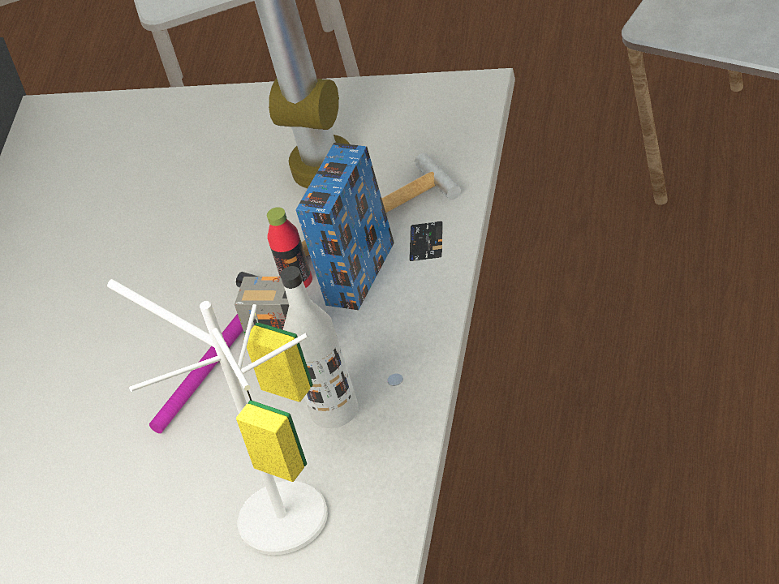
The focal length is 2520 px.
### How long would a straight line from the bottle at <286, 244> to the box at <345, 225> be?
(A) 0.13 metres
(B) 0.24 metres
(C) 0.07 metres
A

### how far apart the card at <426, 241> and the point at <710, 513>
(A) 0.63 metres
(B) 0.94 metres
B

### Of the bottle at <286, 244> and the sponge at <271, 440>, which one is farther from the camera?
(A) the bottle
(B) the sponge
A

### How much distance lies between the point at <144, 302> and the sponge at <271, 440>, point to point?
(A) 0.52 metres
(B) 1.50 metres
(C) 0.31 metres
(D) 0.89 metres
C

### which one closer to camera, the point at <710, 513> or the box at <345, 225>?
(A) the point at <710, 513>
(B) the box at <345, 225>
B

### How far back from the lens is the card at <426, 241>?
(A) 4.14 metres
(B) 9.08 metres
A

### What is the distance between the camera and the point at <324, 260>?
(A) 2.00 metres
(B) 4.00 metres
B

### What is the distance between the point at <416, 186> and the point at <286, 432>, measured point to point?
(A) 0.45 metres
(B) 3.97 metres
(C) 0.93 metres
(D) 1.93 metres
C

